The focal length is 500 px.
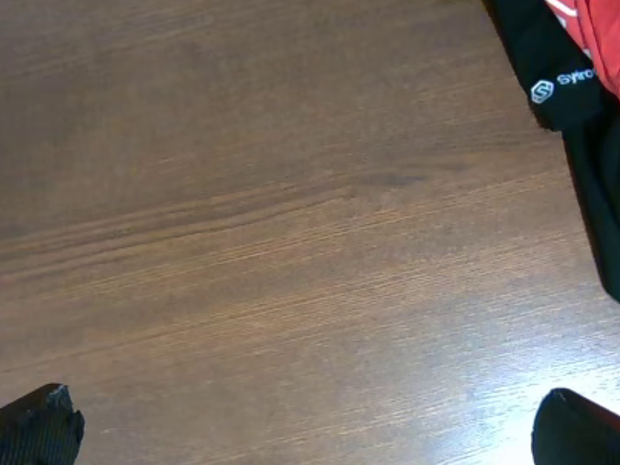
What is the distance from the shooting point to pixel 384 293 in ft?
1.327

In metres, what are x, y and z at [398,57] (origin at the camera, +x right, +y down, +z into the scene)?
(0.076, -0.151, 0.429)

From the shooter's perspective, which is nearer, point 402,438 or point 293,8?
point 402,438

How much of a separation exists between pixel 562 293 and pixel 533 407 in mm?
93

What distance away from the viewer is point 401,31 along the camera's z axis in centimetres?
43.2

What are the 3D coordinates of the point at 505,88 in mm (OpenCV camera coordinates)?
(167, -123, 425)

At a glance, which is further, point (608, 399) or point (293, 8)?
point (293, 8)

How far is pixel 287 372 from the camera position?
39.7 centimetres

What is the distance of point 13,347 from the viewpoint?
40.0 centimetres

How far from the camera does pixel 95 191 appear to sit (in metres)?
0.416

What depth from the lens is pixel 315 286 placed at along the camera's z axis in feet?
1.330

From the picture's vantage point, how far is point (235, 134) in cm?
42.1

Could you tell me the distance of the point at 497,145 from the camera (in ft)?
1.375

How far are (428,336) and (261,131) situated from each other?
0.218m

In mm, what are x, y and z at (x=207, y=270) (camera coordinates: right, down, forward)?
(-83, 31, 407)

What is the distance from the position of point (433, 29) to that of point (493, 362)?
0.935 feet

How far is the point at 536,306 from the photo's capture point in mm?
403

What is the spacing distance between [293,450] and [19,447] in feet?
1.130

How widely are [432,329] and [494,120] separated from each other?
0.601 feet

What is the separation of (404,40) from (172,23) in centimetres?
20.4
